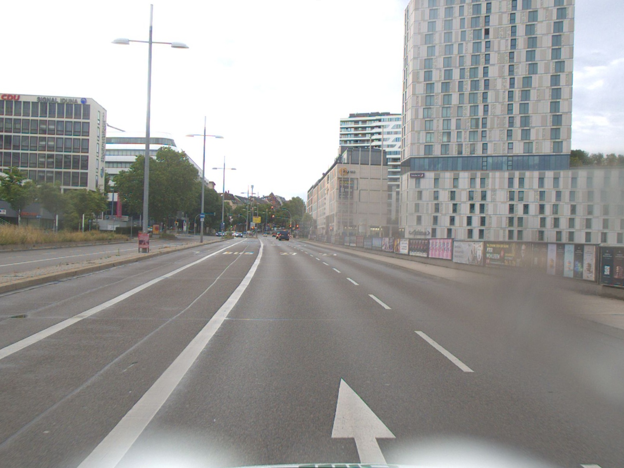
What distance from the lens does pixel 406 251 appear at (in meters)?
36.0

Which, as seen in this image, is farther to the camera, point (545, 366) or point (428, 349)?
point (428, 349)

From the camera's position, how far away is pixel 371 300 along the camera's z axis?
14.8 metres

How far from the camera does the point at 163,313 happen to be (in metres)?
11.9

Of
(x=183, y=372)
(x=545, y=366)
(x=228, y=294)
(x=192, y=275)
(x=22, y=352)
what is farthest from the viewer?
(x=192, y=275)

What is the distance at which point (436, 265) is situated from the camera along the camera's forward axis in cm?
2742

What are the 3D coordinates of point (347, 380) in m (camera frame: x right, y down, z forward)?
(0.38, 1.46, 6.61)

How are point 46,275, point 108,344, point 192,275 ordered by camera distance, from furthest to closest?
1. point 192,275
2. point 46,275
3. point 108,344

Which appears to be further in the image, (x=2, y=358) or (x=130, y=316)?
(x=130, y=316)

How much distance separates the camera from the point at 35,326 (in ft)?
33.4

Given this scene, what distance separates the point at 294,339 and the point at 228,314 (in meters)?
3.05

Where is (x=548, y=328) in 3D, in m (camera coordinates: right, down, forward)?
(3.95, 1.50, 10.53)

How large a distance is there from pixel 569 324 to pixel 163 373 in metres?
7.27

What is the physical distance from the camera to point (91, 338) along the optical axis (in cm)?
907

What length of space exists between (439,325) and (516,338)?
151 cm

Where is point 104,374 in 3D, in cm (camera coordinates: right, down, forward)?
(-223, 145, 680)

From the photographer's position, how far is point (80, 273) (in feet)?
71.6

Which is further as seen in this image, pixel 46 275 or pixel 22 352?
pixel 46 275

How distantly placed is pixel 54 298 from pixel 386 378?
10218 millimetres

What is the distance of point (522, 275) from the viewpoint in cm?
2023

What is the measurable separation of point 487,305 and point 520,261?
6892 mm

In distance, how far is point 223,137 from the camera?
76279 mm

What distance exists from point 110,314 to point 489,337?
6.75 m
